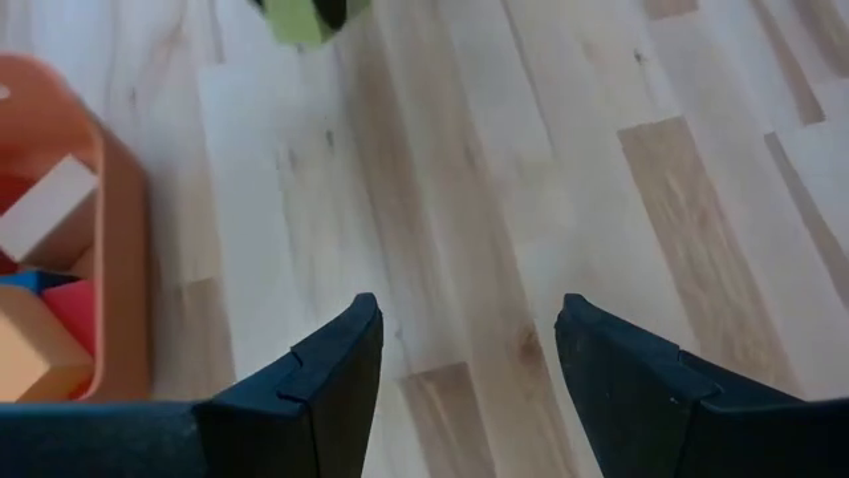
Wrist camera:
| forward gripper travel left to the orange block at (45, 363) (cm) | 6.7 |
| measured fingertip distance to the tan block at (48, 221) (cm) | 25.5 |
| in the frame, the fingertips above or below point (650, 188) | below |
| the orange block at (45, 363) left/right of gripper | left |
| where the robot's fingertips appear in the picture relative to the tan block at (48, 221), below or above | below |
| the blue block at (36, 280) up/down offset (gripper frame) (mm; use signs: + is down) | 41 |
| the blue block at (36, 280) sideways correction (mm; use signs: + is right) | -220 |
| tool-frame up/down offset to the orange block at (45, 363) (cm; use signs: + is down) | 6.3 |
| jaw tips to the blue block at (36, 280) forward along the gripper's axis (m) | 0.109 |
